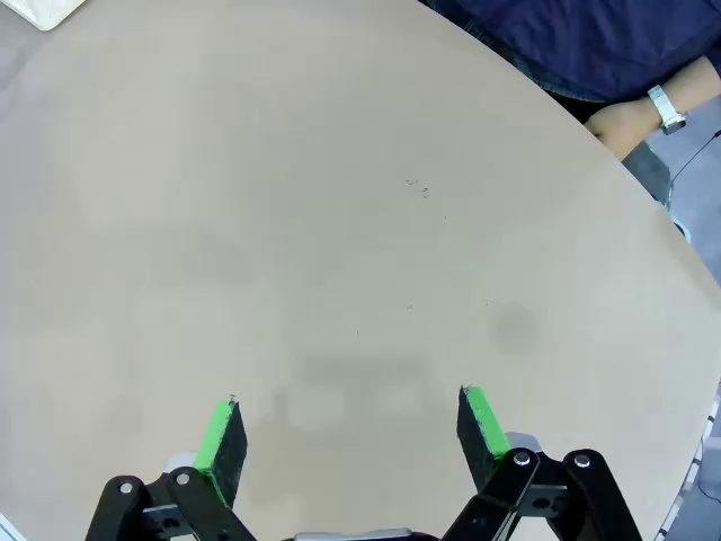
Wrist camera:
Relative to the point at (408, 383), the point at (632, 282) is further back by 5.1cm.
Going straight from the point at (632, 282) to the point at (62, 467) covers 49.3cm.
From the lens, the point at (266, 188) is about 27.2cm away.
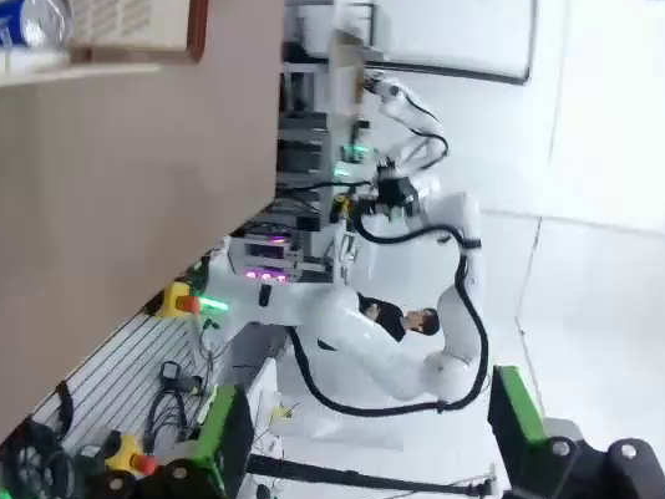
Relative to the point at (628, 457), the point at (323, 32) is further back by 375.2cm.
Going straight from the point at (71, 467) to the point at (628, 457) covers 81.9cm.
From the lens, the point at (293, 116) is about 323.5cm away.
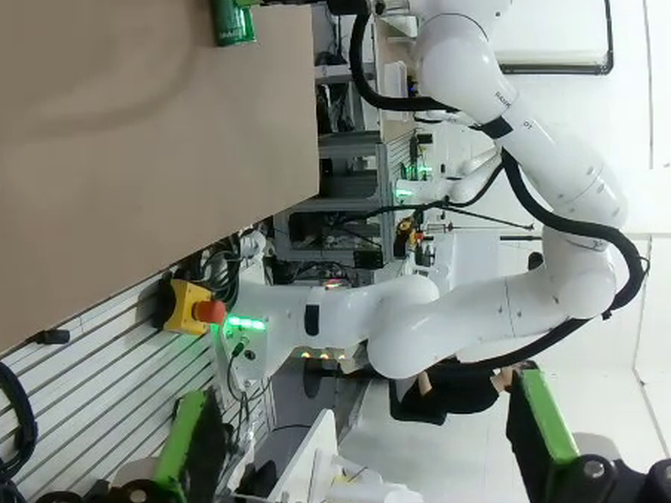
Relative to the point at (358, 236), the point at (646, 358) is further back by 128.6cm.
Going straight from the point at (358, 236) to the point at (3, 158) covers 255.3cm.
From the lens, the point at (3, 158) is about 37.6cm away.
